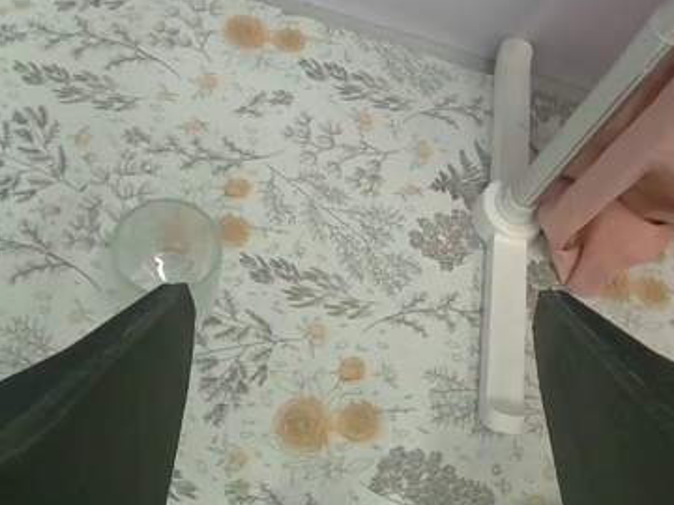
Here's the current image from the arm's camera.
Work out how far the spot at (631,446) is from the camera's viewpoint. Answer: I'd estimate 9.5 centimeters.
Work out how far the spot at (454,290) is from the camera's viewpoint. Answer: I'd estimate 64.8 centimeters.
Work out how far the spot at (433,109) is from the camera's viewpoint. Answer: I'd estimate 72.3 centimeters.
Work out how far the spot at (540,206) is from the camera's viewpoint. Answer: I'd estimate 63.4 centimeters.
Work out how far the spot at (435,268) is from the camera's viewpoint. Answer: I'd estimate 65.4 centimeters.
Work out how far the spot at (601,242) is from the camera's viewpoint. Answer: I'd estimate 64.3 centimeters.
